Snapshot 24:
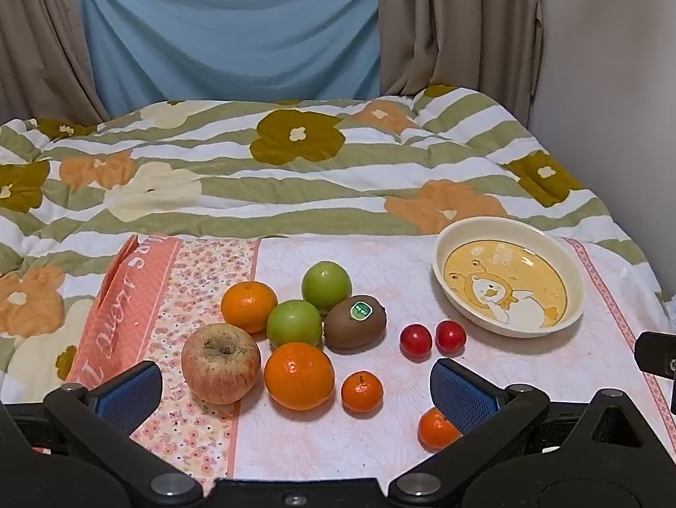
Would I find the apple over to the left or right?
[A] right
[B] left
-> [B] left
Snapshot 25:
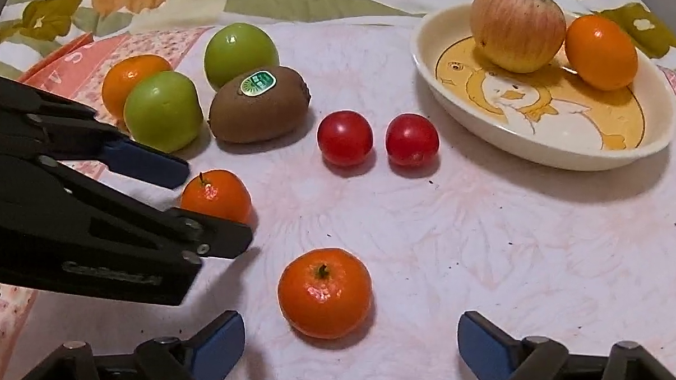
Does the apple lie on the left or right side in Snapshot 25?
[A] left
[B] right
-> [A] left
